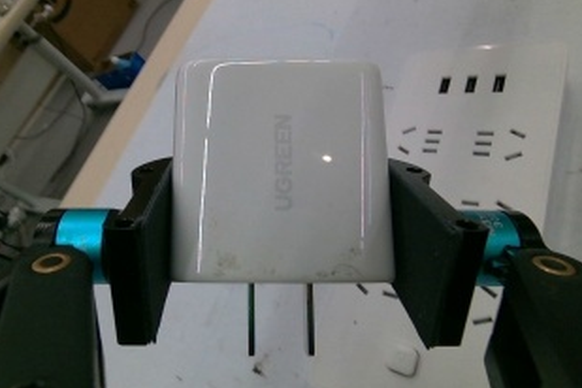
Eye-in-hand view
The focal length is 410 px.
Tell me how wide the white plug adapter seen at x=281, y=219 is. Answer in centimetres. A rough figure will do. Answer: 5 cm.
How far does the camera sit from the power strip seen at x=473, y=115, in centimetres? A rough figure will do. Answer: 22 cm.
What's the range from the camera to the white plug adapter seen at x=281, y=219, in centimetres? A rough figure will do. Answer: 8 cm.
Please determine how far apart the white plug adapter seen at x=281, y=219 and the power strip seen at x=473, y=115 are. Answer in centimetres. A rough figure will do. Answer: 19 cm.
